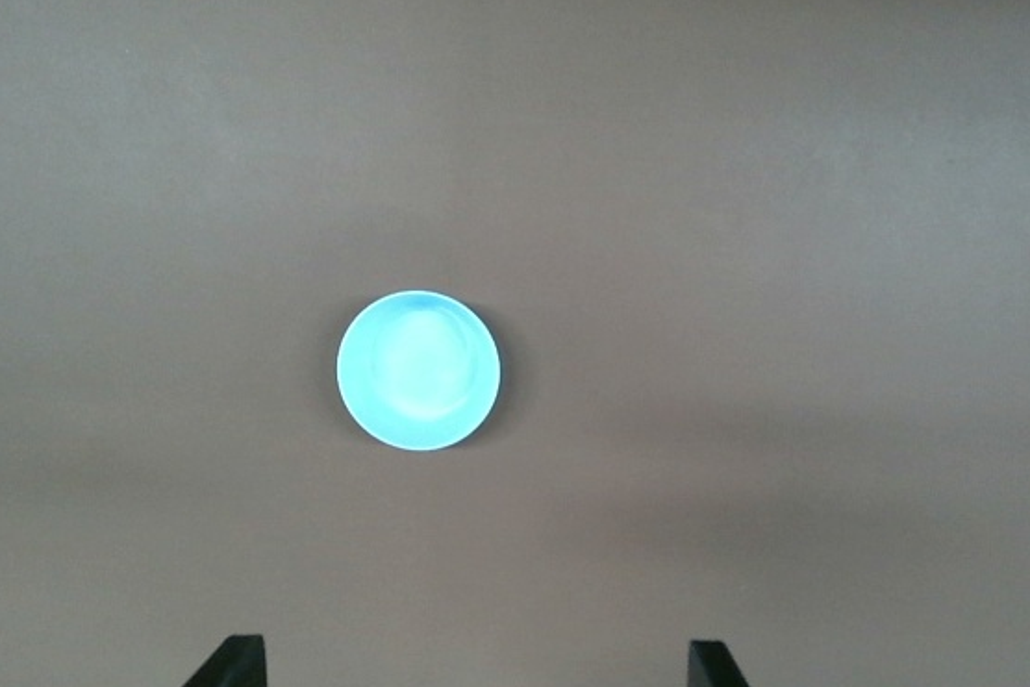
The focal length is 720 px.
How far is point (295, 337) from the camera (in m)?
0.566
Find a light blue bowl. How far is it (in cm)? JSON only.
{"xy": [419, 367], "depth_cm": 57.2}
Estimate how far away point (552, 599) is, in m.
0.611
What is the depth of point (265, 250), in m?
0.553
